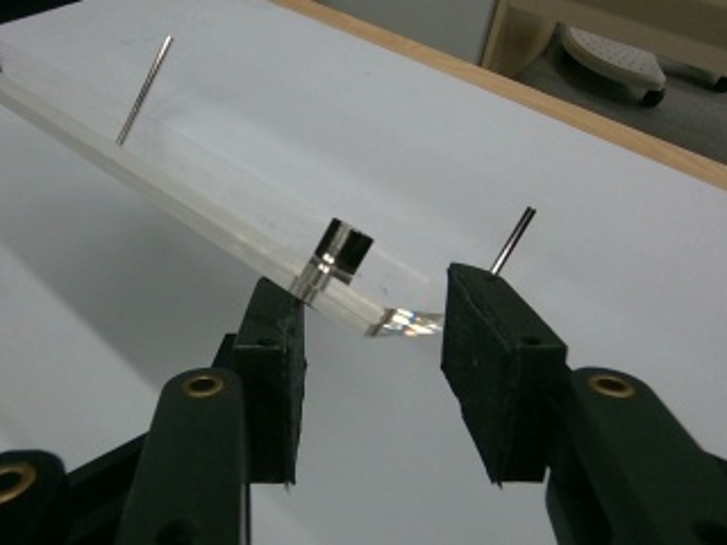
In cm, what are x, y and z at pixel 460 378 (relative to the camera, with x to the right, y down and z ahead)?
(1.8, 2.0, 9.3)

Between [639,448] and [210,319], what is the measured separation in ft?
0.801

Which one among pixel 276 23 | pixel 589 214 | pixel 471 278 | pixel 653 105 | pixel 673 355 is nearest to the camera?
pixel 471 278

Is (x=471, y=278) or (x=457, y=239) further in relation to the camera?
(x=457, y=239)

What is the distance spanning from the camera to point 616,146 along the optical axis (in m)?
0.431

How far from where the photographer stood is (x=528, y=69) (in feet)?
5.940

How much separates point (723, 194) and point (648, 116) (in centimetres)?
149.0

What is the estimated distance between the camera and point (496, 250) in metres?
0.332

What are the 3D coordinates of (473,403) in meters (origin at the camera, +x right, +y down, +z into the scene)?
(0.019, 0.023, 0.088)

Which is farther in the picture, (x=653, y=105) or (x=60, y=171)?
(x=653, y=105)

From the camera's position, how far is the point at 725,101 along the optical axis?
177.8 centimetres

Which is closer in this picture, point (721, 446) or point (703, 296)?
point (721, 446)

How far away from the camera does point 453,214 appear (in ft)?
1.155

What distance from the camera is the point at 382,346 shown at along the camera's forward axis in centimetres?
27.3

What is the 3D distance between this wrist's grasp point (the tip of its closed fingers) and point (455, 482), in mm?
151

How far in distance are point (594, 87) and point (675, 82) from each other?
33.0cm

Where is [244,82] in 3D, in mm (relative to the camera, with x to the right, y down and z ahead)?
(-110, -174, 445)

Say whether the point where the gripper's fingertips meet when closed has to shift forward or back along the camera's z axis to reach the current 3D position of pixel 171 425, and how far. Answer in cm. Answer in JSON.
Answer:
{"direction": "back", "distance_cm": 5.2}

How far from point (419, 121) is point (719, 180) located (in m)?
0.264

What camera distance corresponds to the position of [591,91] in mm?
1737

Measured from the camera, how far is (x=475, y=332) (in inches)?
3.40

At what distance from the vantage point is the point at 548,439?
77 millimetres

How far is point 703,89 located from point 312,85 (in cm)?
191.2

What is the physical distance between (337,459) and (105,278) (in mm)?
173

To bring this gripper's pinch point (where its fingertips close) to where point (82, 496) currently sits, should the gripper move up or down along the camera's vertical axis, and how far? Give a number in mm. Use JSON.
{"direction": "down", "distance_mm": 21}

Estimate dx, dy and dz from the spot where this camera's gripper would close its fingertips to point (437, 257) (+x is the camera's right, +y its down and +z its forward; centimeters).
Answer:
(4.5, -1.6, 21.0)

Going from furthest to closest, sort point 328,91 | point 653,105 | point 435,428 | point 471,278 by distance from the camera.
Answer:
point 653,105 > point 328,91 > point 435,428 > point 471,278
